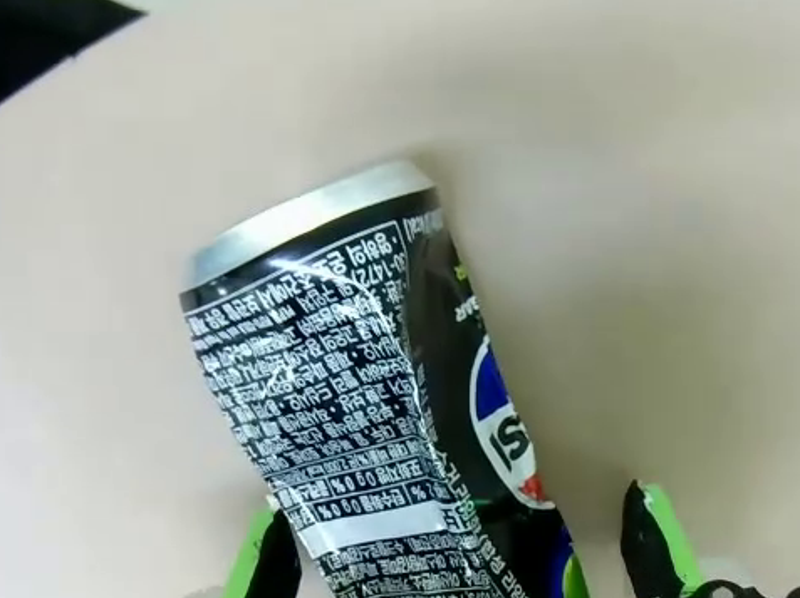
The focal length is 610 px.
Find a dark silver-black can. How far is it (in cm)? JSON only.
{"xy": [374, 443], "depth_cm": 10.7}
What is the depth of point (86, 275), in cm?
14.4
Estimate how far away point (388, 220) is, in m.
0.101
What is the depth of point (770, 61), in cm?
11.5
